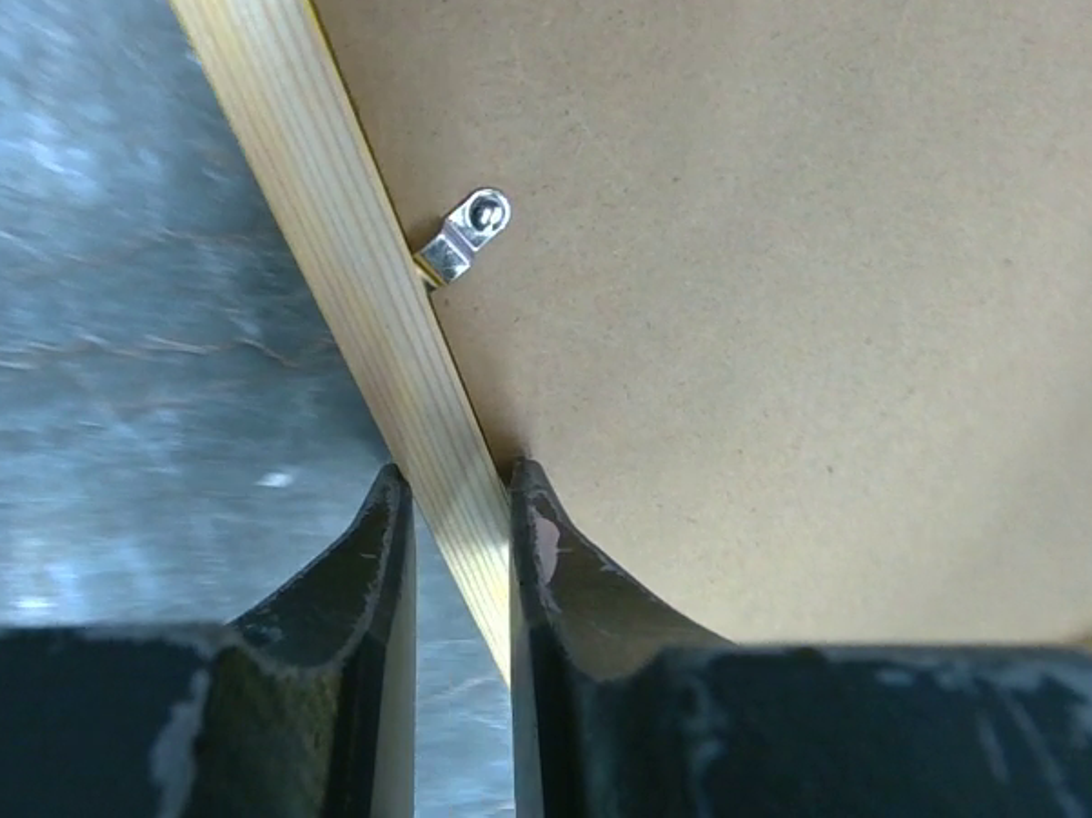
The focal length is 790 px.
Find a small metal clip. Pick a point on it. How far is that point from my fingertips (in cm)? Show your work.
Where the fingertips would meet: pixel (465, 483), depth ≈ 14.9 cm
Small metal clip: pixel (482, 217), depth ≈ 12.9 cm
Forward = object depth - fingertip depth = 12.9 - 14.9 = -2.0 cm
Right of the fingertips ≈ 0.3 cm
Down from the fingertips ≈ -4.6 cm
Total distance = √(forward² + right² + down²) = √((-2.0)² + 0.3² + (-4.6)²) = 5.0 cm
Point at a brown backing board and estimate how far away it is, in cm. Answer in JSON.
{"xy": [840, 313], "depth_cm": 15.6}
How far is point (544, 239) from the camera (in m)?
0.133
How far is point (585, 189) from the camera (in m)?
0.130
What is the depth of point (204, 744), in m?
0.037
